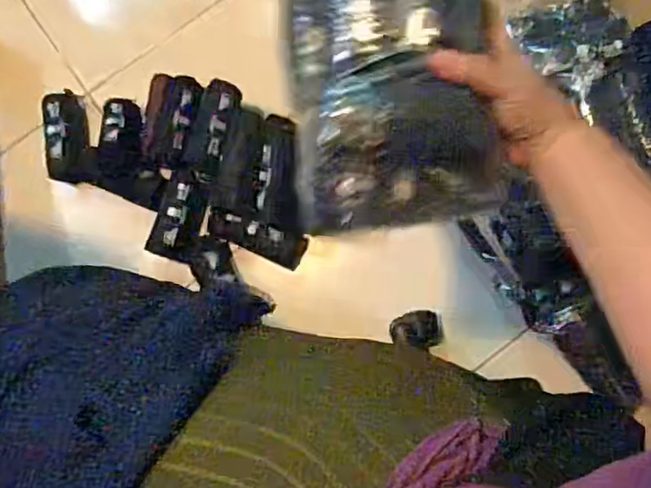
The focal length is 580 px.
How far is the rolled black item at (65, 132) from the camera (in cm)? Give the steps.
Edge pixels: (63, 91), (72, 185)
Actual size ≈ 16.0 cm
Size in the image = √((72 − 63)² + (185 − 91)²) = 94 px
Depth = focal length × actual size ÷ size in the image = 580 × 16.0 ÷ 94 = 98.7 cm
